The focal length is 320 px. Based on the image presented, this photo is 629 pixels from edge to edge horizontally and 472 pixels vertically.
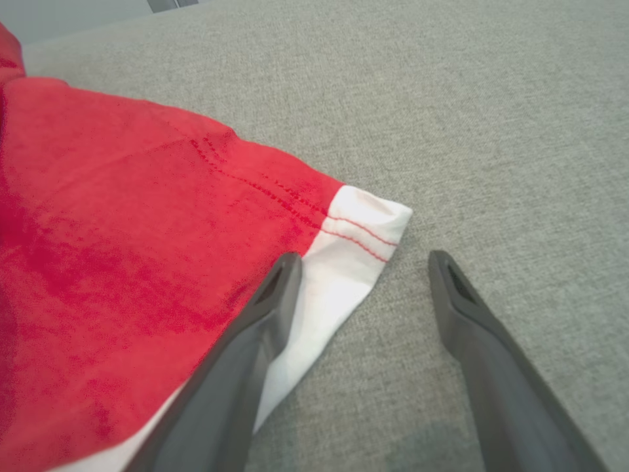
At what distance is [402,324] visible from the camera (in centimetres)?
8.9

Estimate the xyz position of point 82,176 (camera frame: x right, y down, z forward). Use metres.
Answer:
(-0.078, -0.020, 0.118)

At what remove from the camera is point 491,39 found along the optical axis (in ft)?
0.52

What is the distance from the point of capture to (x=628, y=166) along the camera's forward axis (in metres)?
0.11

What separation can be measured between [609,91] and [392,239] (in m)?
0.13

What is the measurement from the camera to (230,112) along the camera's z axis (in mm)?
146

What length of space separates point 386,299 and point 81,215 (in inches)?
4.02

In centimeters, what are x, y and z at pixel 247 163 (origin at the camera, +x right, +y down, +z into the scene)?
(-2.4, -2.7, 12.3)

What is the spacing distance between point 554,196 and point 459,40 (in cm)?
10.7

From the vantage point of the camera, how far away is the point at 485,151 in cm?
11.7

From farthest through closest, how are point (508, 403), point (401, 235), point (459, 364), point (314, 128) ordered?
point (314, 128)
point (401, 235)
point (459, 364)
point (508, 403)

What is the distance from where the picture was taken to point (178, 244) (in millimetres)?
108

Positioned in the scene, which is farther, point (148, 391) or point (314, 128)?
point (314, 128)

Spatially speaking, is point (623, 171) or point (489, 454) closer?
point (489, 454)

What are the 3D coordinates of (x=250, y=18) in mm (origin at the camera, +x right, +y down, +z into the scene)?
(-40, -136, 206)

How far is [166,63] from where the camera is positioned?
0.592 ft

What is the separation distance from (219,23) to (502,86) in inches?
6.79

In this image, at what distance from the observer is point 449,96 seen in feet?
0.45

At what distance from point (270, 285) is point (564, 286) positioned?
0.09 meters

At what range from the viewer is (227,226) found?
111 mm

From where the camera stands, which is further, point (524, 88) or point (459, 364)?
point (524, 88)

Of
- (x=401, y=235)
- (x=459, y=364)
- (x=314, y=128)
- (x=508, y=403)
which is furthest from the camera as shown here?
(x=314, y=128)

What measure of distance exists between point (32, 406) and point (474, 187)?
0.480ft
